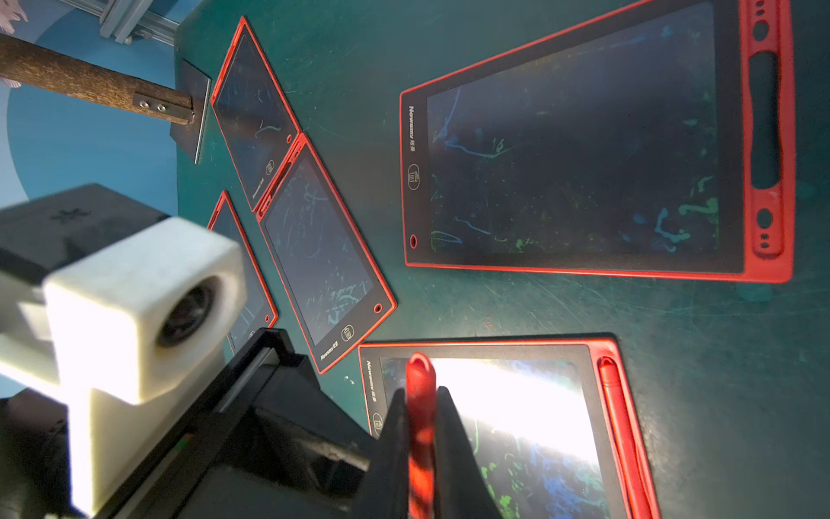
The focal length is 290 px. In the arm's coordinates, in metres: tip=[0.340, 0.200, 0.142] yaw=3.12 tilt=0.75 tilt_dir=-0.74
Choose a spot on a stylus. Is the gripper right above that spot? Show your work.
Stylus: pixel (612, 386)
Where the gripper would land: (429, 414)
Offset right in the image ≈ 0.048 m
Offset up in the image ≈ -0.027 m (measured in the arm's xy plane; from this camera angle, the point appears above the landing spot)
Image right, in the arm's axes = (cos(yaw), sin(yaw)) = (cos(3.12), sin(3.12)) = (-1.000, 0.022)
Image up, in the arm's axes = (-sin(yaw), cos(yaw)) = (-0.022, -1.000)
Move = offset right * image right + offset up * image up = 0.048 * (-1.000, 0.022) + (-0.027) * (-0.022, -1.000) = (-0.047, 0.028) m
New position = tip + move = (0.340, 0.200) + (-0.047, 0.028) = (0.293, 0.228) m
Distance to move = sqrt((-0.047)^2 + 0.028^2) = 0.055 m
Lined up (within 0.02 m)? 0.055 >= 0.02, so no
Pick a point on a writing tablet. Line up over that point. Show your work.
Writing tablet: pixel (601, 152)
Where the gripper would land: (429, 414)
Offset right in the image ≈ 0.041 m
Offset up in the image ≈ 0.105 m
Image right, in the arm's axes = (cos(yaw), sin(yaw)) = (cos(3.12), sin(3.12)) = (-1.000, 0.022)
Image up, in the arm's axes = (-sin(yaw), cos(yaw)) = (-0.022, -1.000)
Move = offset right * image right + offset up * image up = 0.041 * (-1.000, 0.022) + 0.105 * (-0.022, -1.000) = (-0.043, -0.104) m
New position = tip + move = (0.340, 0.200) + (-0.043, -0.104) = (0.297, 0.096) m
Distance to move = sqrt((-0.043)^2 + (-0.104)^2) = 0.113 m
Lined up before moving (within 0.02 m)? 0.113 >= 0.02, so no
